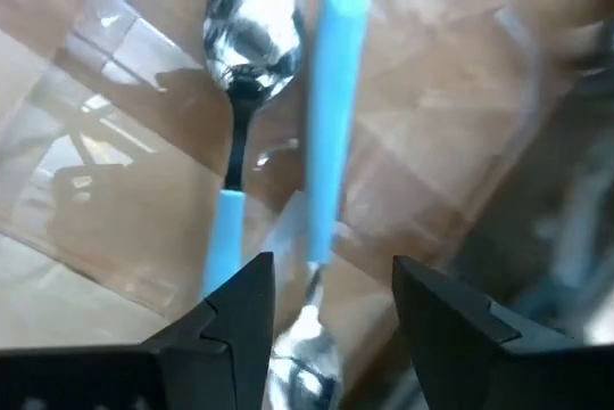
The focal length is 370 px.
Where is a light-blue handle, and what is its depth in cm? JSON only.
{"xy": [340, 46], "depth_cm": 11.1}
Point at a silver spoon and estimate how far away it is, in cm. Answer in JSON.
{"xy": [251, 27], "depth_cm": 10.5}
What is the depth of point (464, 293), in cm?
8.0
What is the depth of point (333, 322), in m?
0.152
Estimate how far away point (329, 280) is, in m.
0.147
